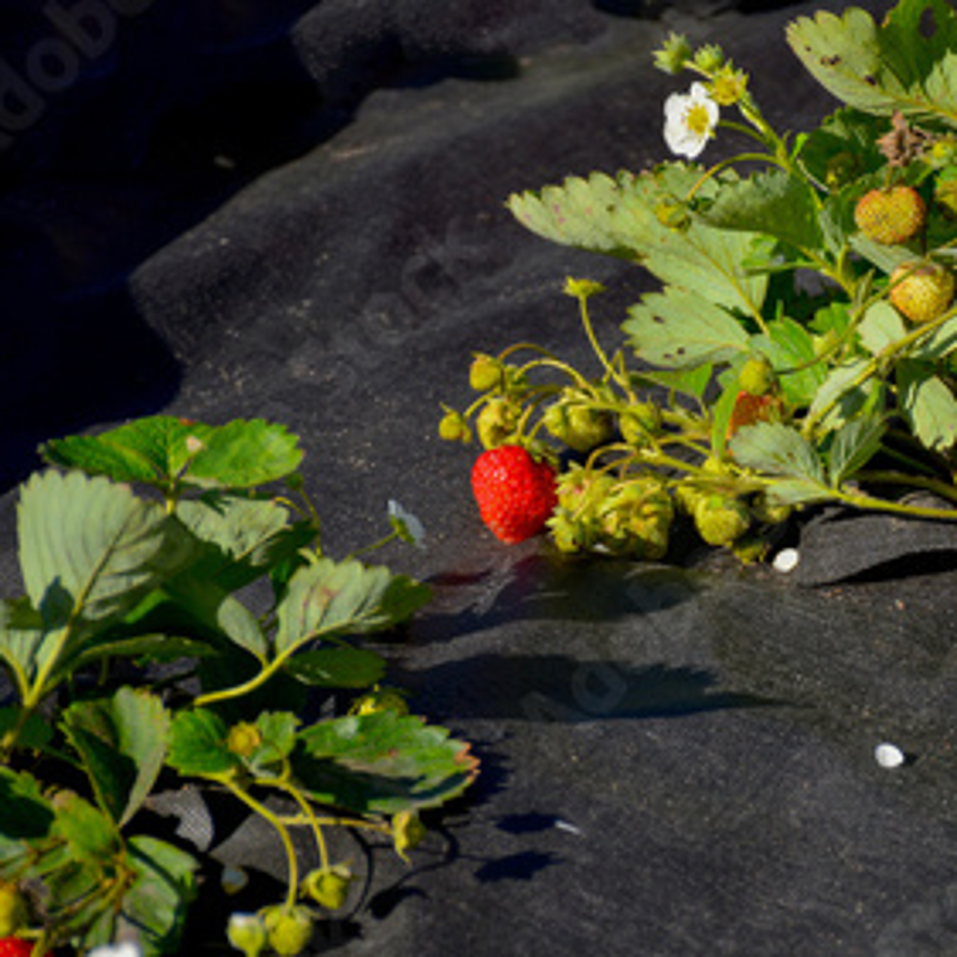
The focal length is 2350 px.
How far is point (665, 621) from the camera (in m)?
0.755
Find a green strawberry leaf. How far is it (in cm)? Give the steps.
Pixel: (645, 233)
Endpoints: (515, 195), (764, 277)
Span in pixels = √((764 − 515)² + (277 − 195)²) = 262 px
True span ≈ 8.6 cm
Depth = focal length × true span ÷ span in pixels = 2350 × 8.6 ÷ 262 = 77.1 cm
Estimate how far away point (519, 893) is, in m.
0.661
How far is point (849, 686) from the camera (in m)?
0.730
